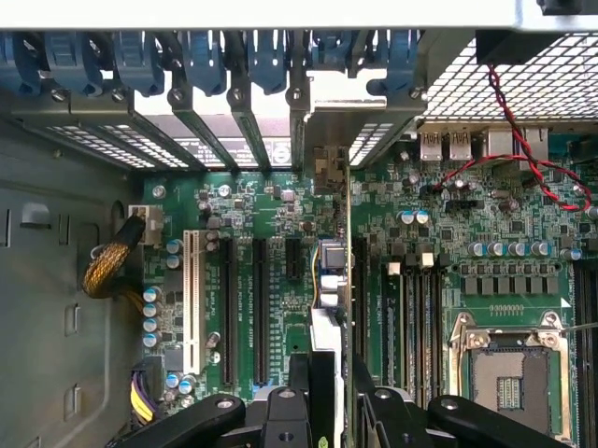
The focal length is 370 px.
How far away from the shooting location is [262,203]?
23.5 cm

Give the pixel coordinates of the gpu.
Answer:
[329, 271]

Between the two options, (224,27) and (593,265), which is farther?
(593,265)

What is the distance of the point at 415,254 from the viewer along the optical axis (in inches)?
8.54

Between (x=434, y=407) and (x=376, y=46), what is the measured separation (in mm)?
108

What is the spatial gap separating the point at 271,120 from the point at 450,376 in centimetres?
19.3

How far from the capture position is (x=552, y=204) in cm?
23.5

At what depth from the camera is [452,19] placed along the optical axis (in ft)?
0.278

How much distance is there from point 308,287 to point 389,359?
0.068 metres

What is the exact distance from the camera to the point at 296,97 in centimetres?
12.6

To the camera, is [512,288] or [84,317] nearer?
[84,317]

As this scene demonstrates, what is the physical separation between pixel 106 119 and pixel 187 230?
0.359ft

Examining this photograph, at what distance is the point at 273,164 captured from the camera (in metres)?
0.226

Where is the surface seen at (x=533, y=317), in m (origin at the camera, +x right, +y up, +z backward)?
(0.150, -0.057, -0.232)

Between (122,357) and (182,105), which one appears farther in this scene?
(122,357)

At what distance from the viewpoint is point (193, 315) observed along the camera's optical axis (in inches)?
8.65

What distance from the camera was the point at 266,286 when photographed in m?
0.232

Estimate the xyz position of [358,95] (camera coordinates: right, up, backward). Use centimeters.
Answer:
(2.0, 4.5, -12.4)
